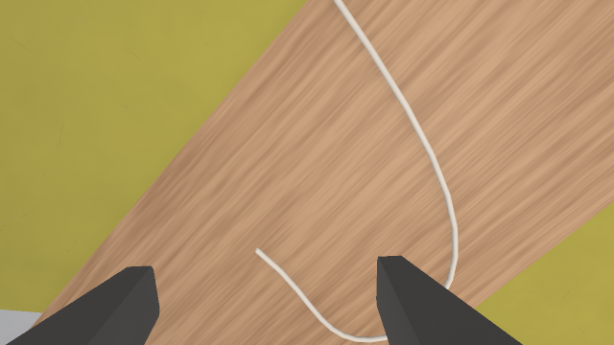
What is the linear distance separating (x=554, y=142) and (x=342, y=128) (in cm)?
16.7

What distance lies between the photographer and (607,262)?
1.063 feet

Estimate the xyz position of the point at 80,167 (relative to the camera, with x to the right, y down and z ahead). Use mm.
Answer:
(-179, -4, 287)

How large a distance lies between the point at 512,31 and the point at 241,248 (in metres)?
0.265

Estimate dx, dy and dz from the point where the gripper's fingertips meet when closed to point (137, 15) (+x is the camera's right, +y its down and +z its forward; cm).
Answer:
(-10.6, -13.9, 15.0)

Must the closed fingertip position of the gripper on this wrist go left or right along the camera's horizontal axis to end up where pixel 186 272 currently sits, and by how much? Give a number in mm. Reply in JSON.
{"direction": "left", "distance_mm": 94}

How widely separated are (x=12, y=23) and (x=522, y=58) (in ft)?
1.176

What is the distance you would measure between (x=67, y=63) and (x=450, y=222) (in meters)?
0.318

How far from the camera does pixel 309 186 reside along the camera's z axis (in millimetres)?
293

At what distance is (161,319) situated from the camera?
335mm

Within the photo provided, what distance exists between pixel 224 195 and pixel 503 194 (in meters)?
0.227

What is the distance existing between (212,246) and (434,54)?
0.232 meters

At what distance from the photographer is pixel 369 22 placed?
0.828ft

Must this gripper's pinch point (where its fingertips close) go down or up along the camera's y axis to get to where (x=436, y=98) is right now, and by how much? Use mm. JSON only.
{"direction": "up", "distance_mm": 86}

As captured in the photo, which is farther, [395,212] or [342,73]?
[395,212]

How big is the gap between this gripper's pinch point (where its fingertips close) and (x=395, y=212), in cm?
21.8

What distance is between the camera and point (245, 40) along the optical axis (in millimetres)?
257

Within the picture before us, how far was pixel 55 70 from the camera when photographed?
0.262m

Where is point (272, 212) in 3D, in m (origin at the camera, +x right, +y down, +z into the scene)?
(-0.028, 0.033, 0.300)

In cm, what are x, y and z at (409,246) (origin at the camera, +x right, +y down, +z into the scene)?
(8.8, 6.4, 31.3)

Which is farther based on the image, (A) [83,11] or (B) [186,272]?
(B) [186,272]

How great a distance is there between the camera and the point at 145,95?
0.882ft

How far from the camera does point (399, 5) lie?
24.9cm

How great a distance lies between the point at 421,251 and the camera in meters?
0.315
